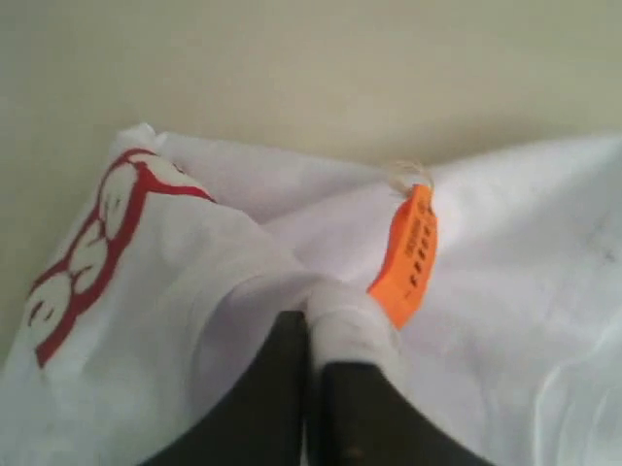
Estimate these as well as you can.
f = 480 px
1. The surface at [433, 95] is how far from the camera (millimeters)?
~212 mm.
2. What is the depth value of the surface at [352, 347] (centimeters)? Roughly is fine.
~10 cm.
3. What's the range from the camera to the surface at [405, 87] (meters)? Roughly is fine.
~0.22 m.
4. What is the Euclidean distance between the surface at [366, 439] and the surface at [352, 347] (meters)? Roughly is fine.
~0.03 m.
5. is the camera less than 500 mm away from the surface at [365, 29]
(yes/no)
Yes.
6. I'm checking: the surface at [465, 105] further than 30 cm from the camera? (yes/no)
No.
